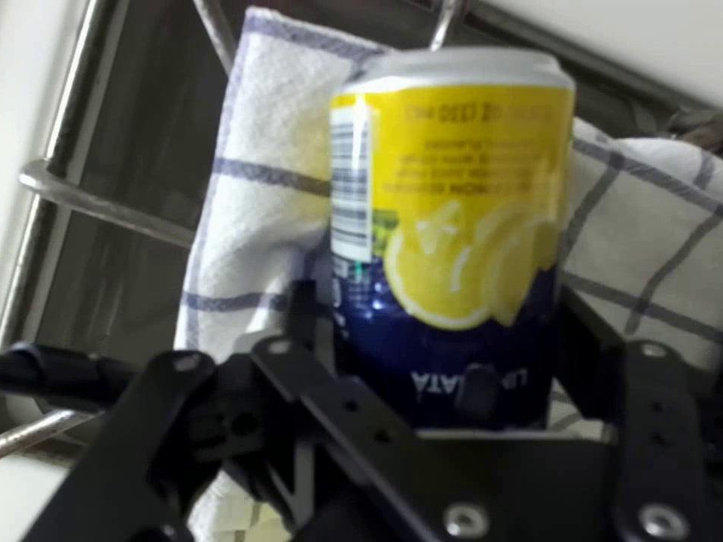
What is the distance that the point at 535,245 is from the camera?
0.397 feet

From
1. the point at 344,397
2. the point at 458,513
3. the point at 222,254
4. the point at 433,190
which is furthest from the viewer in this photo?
the point at 222,254

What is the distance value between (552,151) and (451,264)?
0.104ft

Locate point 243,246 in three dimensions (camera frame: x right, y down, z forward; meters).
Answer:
(-0.033, -0.007, 0.151)

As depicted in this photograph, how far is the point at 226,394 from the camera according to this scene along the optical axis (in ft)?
0.362

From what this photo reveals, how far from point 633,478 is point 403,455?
3.1 cm

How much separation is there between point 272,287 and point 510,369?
0.070 metres

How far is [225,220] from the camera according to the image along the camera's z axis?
0.490ft

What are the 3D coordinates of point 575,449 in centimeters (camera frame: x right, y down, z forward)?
(3.6, 3.0, 9.4)

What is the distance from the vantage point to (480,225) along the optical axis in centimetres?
11.5

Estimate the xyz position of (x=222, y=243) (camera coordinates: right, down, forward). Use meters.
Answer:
(-0.038, -0.008, 0.150)

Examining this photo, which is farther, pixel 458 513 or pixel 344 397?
pixel 344 397

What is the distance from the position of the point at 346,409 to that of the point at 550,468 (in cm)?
3.4

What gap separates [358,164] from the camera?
121 mm

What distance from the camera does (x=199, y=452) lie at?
104 millimetres

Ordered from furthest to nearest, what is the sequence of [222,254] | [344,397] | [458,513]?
1. [222,254]
2. [344,397]
3. [458,513]

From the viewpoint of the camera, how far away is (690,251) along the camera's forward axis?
199 mm

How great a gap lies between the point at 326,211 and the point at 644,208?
10.8 centimetres

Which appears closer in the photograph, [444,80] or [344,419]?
[344,419]

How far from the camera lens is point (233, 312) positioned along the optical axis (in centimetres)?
15.8

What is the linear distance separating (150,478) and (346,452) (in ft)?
0.099

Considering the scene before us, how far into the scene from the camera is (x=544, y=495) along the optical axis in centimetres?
8.4

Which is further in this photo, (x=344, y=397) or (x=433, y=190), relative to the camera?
(x=433, y=190)
